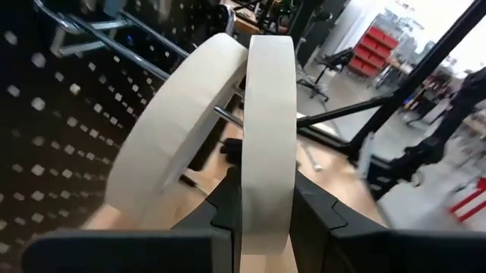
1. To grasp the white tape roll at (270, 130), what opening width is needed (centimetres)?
Width-wise, the white tape roll at (270, 130) comes in at 1.9cm.
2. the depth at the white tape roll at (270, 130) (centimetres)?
The range from the camera to the white tape roll at (270, 130) is 8.7cm.
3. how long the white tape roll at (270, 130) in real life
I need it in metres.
Along its longest axis, the white tape roll at (270, 130) measures 0.092m.
